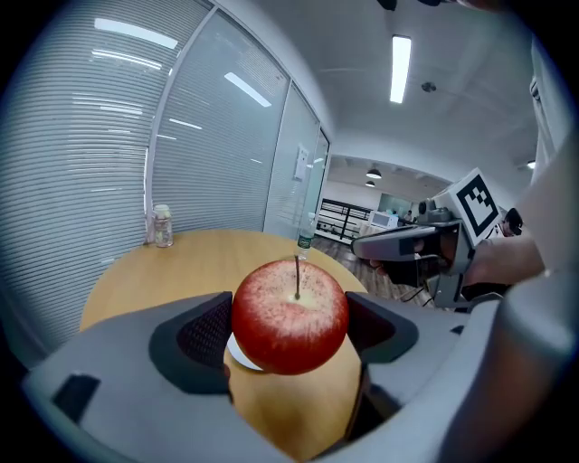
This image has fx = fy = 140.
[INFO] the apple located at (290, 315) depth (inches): 3
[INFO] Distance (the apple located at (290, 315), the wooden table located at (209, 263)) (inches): 20
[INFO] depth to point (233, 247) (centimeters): 63
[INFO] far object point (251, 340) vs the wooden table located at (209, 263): wooden table located at (209, 263)
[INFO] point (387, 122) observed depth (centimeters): 222
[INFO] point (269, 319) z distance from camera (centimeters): 7
